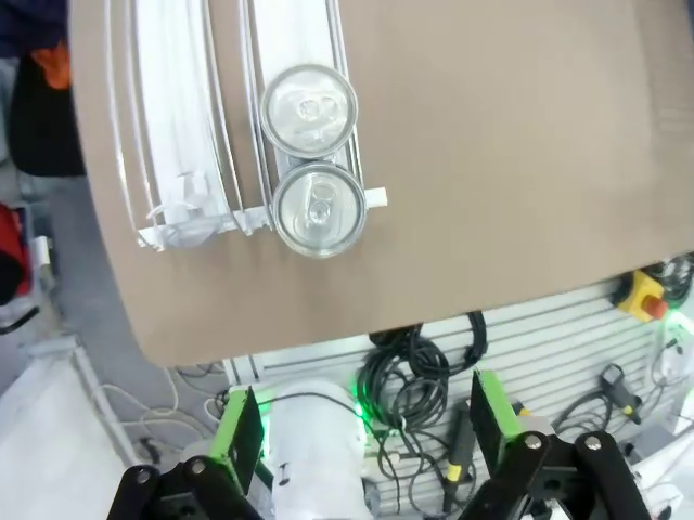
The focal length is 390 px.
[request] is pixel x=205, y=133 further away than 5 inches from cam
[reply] yes
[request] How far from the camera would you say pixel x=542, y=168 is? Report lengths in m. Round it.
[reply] 0.38 metres
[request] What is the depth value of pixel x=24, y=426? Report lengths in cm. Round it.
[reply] 93 centimetres
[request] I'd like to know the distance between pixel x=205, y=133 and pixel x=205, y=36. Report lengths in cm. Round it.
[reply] 10 centimetres
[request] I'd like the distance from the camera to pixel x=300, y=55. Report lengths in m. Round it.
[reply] 0.32 metres
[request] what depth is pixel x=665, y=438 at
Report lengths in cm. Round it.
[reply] 73 centimetres
